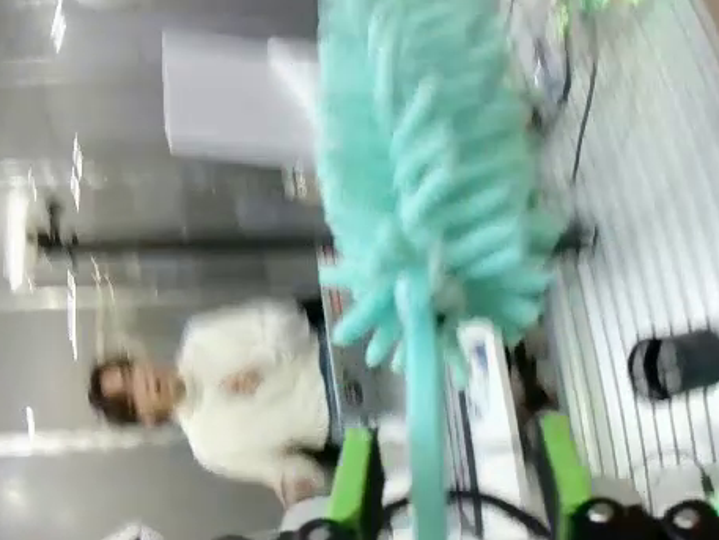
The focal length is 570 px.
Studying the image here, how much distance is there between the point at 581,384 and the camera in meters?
0.676

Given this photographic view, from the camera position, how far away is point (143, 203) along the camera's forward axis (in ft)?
8.298

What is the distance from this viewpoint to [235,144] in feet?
2.356

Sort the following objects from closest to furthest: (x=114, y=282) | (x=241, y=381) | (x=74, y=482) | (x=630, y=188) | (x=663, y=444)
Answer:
(x=663, y=444) → (x=630, y=188) → (x=241, y=381) → (x=74, y=482) → (x=114, y=282)

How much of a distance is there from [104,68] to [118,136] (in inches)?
19.32

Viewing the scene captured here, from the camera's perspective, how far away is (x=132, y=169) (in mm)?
2595

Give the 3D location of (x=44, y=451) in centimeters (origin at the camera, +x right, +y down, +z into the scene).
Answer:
(-124.2, 70.0, 193.9)

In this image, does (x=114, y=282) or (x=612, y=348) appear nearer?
(x=612, y=348)

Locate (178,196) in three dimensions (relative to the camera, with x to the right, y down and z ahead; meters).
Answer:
(-0.848, -0.347, 2.578)

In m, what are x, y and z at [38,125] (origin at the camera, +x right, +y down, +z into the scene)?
(-1.656, -0.748, 2.573)

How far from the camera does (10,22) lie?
8.927ft

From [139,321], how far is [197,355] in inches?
37.74

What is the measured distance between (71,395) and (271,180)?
134.8 cm

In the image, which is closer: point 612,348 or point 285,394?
point 612,348

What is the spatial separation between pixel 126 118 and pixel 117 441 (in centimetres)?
161.0

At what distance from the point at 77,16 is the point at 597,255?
130.47 inches

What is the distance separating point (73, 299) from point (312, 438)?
4.564 feet

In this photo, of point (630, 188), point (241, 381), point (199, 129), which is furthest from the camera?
point (241, 381)

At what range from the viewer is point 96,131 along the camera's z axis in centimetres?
263.7

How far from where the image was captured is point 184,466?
2030mm

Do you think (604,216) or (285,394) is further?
(285,394)

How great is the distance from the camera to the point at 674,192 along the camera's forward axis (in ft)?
1.771

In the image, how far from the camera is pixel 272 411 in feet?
4.688
